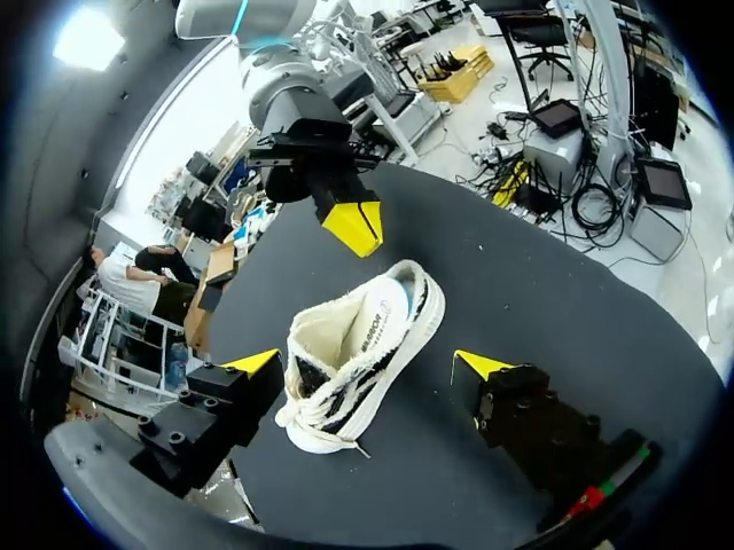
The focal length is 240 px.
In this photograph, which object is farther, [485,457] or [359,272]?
[359,272]

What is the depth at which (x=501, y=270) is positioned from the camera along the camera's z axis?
22.4 cm

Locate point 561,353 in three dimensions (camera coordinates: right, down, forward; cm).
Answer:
(17.0, 7.5, 15.5)

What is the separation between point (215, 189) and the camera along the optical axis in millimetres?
3374

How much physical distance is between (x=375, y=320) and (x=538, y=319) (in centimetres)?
16.0

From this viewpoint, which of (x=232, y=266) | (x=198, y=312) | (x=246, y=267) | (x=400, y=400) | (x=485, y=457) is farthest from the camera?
(x=198, y=312)

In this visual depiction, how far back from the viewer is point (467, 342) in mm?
217

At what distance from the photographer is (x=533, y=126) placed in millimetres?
1088

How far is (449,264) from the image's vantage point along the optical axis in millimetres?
266

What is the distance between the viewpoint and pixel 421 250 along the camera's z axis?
0.296 metres

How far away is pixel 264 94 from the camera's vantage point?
0.608ft

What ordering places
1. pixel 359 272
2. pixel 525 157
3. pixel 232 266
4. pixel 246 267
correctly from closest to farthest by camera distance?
pixel 359 272, pixel 246 267, pixel 525 157, pixel 232 266

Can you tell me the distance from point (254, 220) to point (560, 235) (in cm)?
149.1

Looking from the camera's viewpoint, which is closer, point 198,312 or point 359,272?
point 359,272

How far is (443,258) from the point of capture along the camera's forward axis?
0.896 ft

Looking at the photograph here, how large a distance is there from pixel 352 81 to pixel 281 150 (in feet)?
4.033

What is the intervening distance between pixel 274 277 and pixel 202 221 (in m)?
3.243

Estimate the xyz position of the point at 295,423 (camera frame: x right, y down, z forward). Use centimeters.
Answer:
(-8.2, 17.1, 22.0)

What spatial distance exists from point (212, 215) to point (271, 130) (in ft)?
11.562

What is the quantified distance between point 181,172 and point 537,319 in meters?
4.955

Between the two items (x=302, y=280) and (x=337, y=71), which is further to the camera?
(x=337, y=71)

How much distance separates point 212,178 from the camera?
3.388 metres

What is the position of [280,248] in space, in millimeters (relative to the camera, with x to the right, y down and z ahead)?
(-203, -48, 526)
